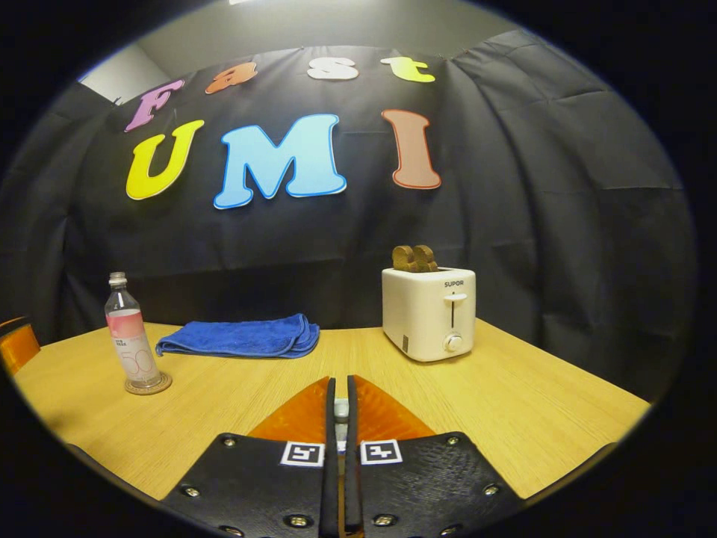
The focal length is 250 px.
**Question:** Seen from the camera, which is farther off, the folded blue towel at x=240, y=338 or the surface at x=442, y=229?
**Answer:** the surface at x=442, y=229

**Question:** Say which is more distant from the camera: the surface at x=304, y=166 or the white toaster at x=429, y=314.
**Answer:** the surface at x=304, y=166

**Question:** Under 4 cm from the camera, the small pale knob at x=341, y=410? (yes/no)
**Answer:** no

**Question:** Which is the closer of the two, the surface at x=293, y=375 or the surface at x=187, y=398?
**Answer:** the surface at x=187, y=398

